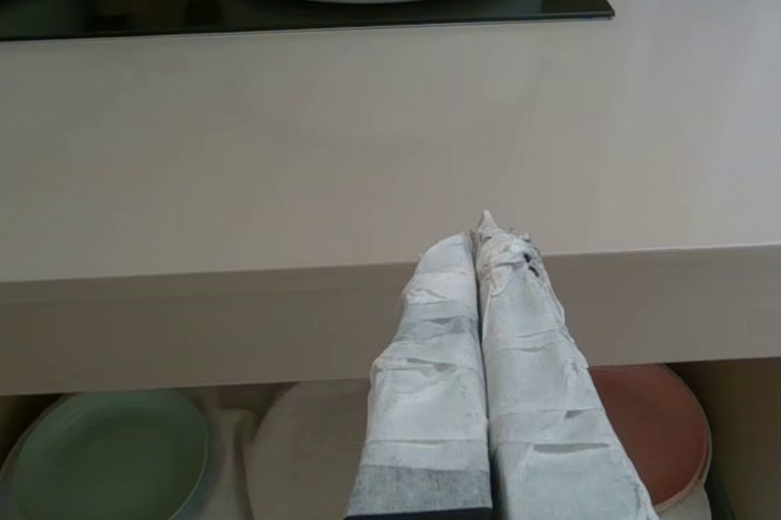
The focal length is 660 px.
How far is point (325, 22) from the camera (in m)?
0.50
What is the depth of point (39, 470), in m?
0.69
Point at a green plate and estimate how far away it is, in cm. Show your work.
Location: (113, 454)
Endpoints: (14, 475), (205, 469)
Span in the image = √((205 − 14)² + (475 − 469)²) = 191 px
True span ≈ 19.4 cm
Distance = focal length × true span ÷ span in the image = 660 × 19.4 ÷ 191 = 67.0 cm
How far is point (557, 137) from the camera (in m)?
0.38
